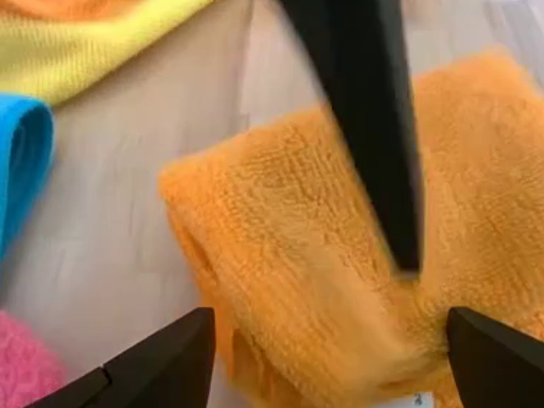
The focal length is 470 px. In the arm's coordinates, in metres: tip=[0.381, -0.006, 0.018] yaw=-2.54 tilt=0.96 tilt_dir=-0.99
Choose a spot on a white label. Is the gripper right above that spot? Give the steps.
White label: at (417, 402)
Spot straight below the gripper: (341, 323)
Error right in the image ≈ 0.020 m
Error up in the image ≈ -0.014 m
Image right, in the arm's axes = (cos(yaw), sin(yaw)) = (cos(-2.54), sin(-2.54)) = (-0.824, -0.566)
Image up, in the arm's axes = (-sin(yaw), cos(yaw)) = (0.566, -0.824)
Move = error right × image right + error up × image up = 0.020 × (-0.824, -0.566) + (-0.014) × (0.566, -0.824) = (-0.024, 0.000) m
New position = tip + move = (0.381, -0.006) + (-0.024, 0.000) = (0.357, -0.006) m
Distance to move = √((-0.024)² + 0.000²) = 0.024 m
Lined up (within 0.02 m)? 0.024 ≥ 0.02, so no
